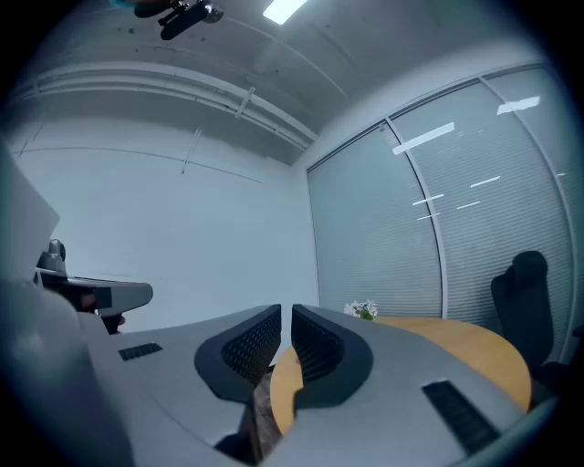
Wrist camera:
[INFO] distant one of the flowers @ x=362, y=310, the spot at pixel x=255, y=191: spot at pixel x=255, y=191
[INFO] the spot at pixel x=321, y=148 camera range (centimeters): 144
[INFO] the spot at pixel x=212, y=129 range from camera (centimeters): 118
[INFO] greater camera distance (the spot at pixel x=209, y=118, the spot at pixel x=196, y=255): spot at pixel x=209, y=118
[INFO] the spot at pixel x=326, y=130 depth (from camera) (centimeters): 140
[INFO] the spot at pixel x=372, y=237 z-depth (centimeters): 100
